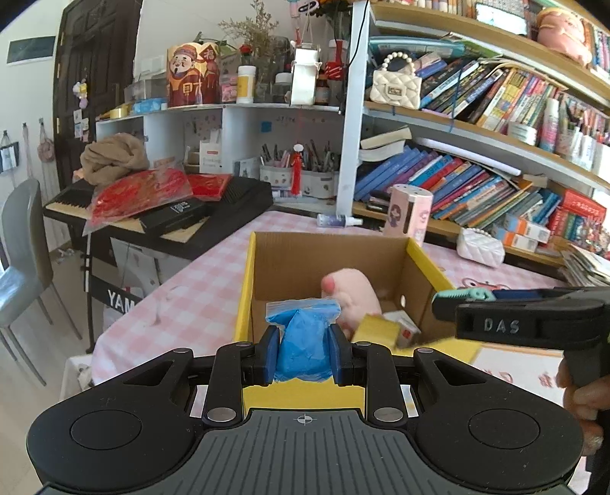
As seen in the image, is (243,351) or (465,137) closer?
(243,351)

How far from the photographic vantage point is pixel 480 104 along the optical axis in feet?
1.83

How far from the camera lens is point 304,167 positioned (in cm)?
89.7

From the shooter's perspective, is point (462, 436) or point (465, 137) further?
point (465, 137)

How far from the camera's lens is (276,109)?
0.95 meters

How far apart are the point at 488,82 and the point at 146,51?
4.772 feet

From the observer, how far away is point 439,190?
705mm

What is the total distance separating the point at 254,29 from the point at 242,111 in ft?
0.96

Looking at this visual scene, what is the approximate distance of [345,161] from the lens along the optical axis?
674mm

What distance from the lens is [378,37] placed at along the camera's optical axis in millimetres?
515

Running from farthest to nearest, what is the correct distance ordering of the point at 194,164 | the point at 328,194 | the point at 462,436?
1. the point at 194,164
2. the point at 328,194
3. the point at 462,436

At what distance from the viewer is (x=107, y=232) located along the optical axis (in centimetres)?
64.3

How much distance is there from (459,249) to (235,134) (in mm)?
757

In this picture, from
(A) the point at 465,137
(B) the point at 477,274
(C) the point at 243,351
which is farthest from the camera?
(A) the point at 465,137

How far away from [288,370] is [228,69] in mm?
1028

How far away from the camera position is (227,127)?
2.646 ft

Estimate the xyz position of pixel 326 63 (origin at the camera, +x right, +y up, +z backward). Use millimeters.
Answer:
(59, 572, -671)

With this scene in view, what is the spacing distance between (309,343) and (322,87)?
0.77 m

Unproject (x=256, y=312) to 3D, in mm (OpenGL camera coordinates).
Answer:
(-73, -72, -409)

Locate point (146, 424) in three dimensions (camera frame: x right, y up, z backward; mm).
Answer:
(-37, -38, -51)

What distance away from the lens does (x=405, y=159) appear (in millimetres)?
702

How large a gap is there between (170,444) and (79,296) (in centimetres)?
197.7

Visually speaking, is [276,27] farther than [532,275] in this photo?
Yes
